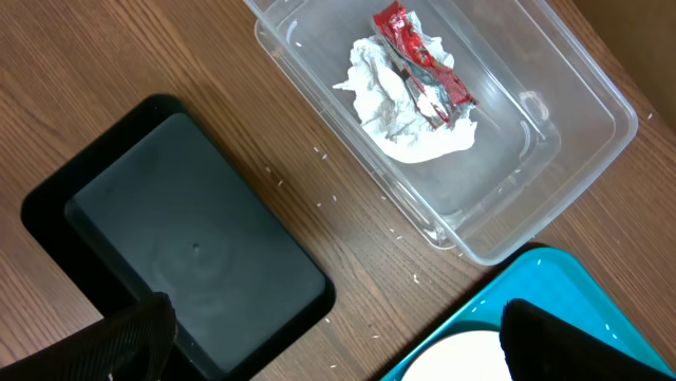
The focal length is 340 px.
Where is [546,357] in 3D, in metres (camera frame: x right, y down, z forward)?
(0.046, 0.037, 0.076)

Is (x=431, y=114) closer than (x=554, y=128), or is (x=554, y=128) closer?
(x=431, y=114)

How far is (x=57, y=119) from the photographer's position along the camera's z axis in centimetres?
35.6

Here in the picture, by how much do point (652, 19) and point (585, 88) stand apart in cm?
14.4

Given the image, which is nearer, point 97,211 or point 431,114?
point 431,114

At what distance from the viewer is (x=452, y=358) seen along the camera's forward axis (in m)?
0.373

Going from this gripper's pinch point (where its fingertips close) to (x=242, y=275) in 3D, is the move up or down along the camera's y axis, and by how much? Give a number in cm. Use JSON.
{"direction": "down", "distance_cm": 5.5}

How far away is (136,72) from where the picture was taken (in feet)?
1.186

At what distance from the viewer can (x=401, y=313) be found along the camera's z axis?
14.81 inches

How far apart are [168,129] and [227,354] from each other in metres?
0.245

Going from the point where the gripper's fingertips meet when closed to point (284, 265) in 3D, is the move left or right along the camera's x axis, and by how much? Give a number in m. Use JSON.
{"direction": "left", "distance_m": 0.057}

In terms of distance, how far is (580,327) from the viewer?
38.3 cm

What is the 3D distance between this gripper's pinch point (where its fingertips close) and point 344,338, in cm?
30.5

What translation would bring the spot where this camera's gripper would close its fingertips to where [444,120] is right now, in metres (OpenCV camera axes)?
(0.099, -0.101, 0.227)

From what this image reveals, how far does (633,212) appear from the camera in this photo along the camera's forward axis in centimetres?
39.1

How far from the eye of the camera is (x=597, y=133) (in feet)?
0.995

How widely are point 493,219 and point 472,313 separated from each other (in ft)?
0.349

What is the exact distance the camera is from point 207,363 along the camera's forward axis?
36.2cm

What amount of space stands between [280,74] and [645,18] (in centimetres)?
38.0

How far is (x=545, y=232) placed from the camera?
386 mm

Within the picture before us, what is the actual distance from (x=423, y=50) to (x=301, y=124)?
14.3cm

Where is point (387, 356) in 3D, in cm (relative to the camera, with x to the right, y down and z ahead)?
(5.2, 18.0, 37.5)

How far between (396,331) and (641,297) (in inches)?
11.32

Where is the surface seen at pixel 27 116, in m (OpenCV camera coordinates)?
(-0.325, -0.078, 0.355)
